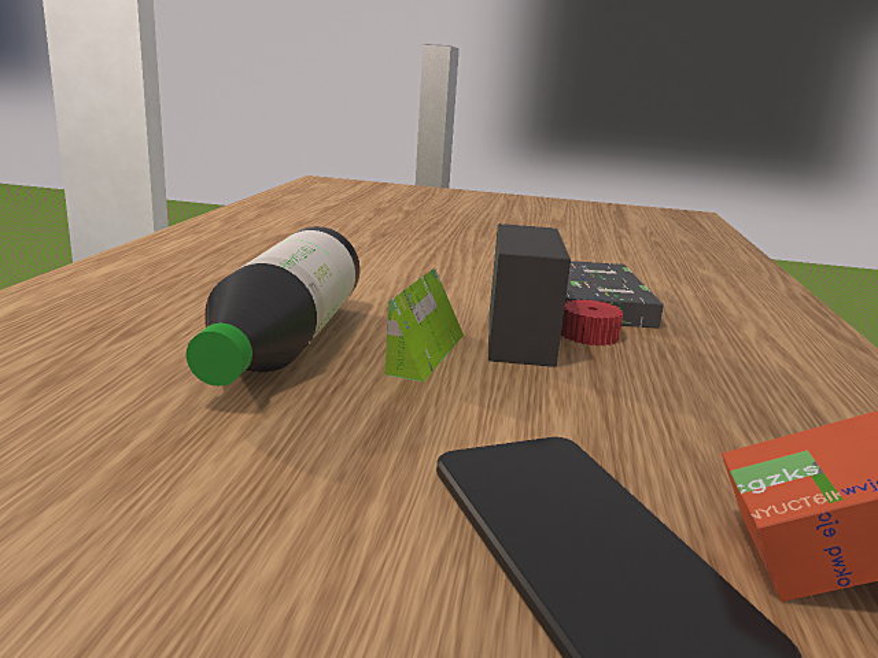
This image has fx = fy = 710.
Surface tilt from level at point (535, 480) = 0°
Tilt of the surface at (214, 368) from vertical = 0°
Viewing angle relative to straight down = 70°
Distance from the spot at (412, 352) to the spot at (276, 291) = 87 millimeters
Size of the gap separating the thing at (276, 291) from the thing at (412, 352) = 43 millimeters
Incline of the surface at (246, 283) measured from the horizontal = 26°
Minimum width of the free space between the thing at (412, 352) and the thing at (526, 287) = 18 millimeters
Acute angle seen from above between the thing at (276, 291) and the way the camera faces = 6°
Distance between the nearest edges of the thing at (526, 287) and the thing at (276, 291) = 100 millimeters
